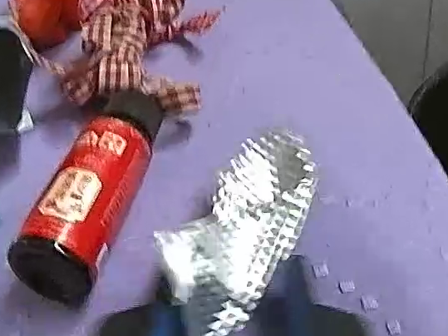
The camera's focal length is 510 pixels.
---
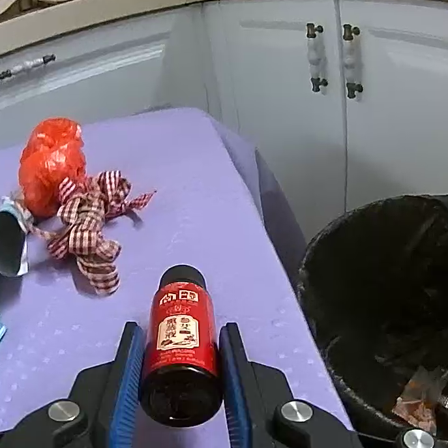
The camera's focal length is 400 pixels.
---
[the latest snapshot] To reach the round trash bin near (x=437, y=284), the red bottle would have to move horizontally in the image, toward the right.
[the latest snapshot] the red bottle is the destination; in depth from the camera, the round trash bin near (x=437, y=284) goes closer
